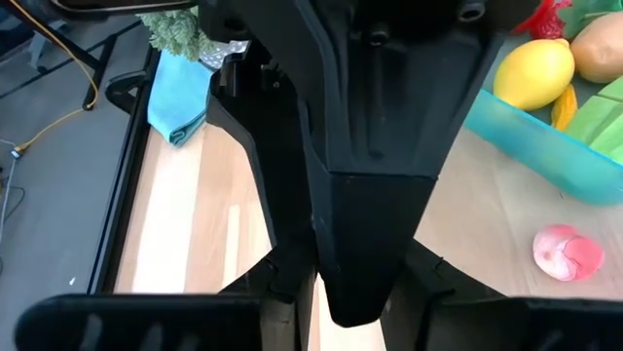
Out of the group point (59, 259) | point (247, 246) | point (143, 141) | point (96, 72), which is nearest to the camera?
point (247, 246)

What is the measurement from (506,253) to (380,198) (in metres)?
0.181

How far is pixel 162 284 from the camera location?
0.311 m

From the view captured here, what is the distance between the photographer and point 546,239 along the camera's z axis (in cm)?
18.2

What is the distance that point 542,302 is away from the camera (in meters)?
0.037

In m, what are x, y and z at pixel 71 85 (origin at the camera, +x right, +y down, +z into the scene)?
(-2.044, -0.786, 2.624)

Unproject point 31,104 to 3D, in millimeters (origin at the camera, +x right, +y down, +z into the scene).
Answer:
(-2558, -668, 2822)

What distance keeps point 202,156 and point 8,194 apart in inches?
114.91

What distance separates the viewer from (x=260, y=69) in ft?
0.392

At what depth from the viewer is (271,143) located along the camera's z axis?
4.30 inches

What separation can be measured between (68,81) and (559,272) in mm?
3470

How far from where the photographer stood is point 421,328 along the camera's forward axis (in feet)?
0.216

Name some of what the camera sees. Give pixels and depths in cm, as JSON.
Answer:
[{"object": "lemon", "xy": [533, 72], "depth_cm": 20.2}]

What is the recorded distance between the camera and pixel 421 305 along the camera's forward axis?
0.217 feet

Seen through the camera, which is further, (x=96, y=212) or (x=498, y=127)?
(x=96, y=212)

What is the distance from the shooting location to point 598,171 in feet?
0.531

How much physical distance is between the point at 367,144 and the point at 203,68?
394 millimetres

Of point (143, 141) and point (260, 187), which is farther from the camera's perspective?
point (143, 141)
